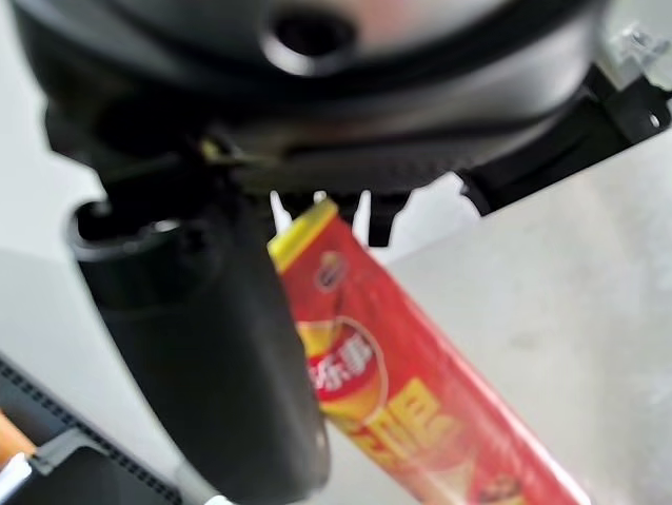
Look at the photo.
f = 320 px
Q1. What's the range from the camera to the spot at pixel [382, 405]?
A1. Roughly 11.6 cm from the viewpoint.

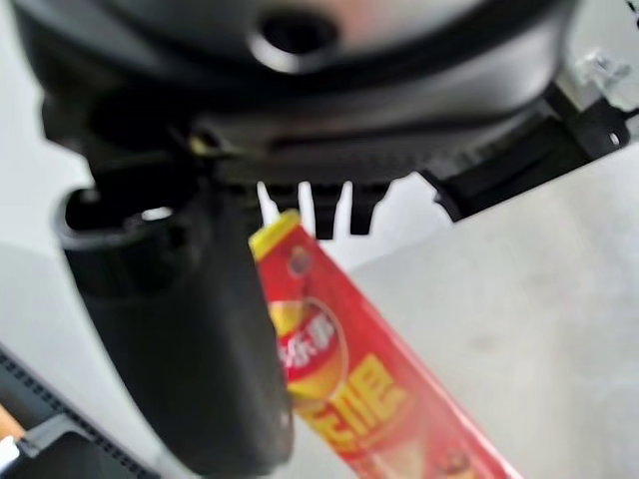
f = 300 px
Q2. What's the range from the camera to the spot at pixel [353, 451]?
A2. Roughly 13.7 cm from the viewpoint.

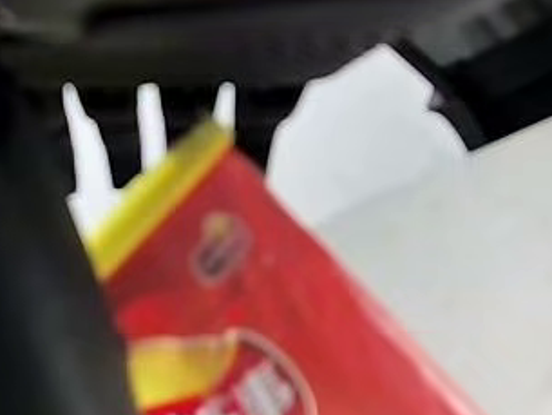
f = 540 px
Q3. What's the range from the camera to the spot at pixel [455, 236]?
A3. Roughly 46.5 cm from the viewpoint.

